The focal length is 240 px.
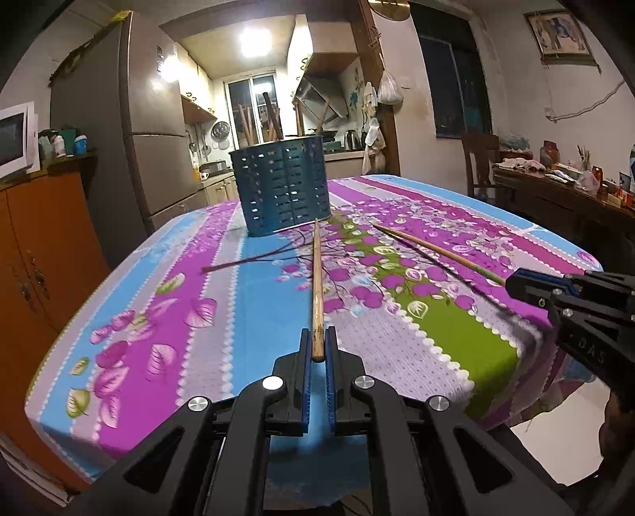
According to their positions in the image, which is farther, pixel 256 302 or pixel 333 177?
pixel 333 177

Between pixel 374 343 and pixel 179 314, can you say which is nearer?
pixel 374 343

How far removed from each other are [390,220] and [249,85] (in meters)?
3.85

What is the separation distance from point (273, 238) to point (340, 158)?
5.180 ft

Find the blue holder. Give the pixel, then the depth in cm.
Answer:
(283, 187), 35.5 cm

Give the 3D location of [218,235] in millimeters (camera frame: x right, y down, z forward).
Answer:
(-184, -66, 429)

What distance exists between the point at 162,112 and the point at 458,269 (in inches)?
51.61

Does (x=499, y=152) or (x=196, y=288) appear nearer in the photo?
(x=196, y=288)

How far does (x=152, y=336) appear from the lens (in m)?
0.19

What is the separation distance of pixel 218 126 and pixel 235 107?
1.293ft

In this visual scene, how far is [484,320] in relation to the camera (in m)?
0.15

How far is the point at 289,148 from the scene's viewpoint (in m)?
0.33

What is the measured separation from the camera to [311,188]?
373 mm

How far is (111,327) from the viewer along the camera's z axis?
207 mm

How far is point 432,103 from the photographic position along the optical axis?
53.11 inches

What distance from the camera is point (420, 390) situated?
0.12 meters

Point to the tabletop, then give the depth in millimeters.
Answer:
[130, 324], 208 millimeters

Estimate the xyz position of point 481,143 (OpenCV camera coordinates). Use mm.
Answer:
(1357, -1046, 1469)

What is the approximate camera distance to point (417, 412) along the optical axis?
0.06m
